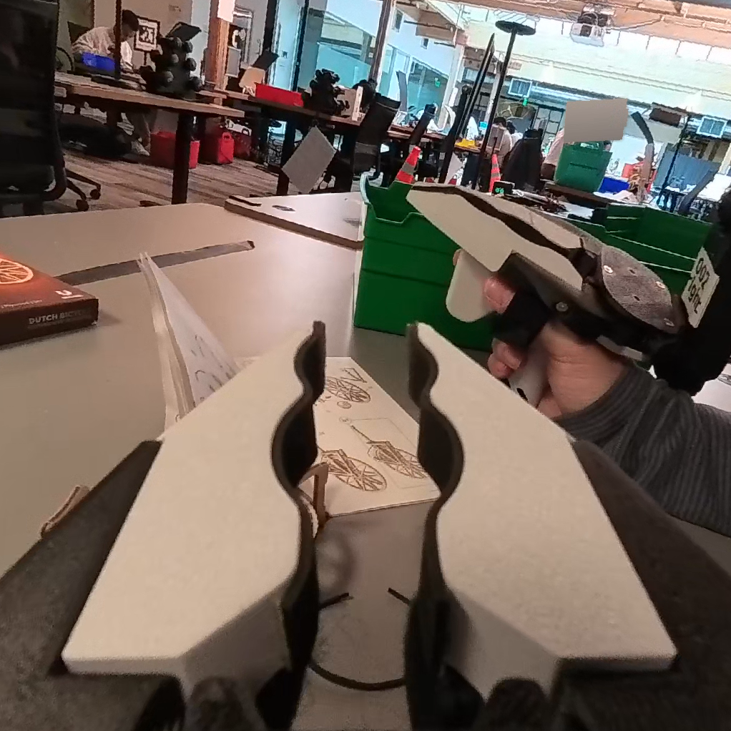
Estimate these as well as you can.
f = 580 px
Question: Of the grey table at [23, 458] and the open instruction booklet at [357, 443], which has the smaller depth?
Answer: the grey table

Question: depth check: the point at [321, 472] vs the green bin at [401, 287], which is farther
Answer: the green bin at [401, 287]

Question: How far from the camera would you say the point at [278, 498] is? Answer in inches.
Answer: 3.3 in

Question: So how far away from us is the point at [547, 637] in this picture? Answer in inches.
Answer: 2.5 in

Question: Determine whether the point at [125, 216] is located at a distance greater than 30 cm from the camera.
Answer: yes

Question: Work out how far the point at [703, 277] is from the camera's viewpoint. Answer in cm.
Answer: 29.4 cm

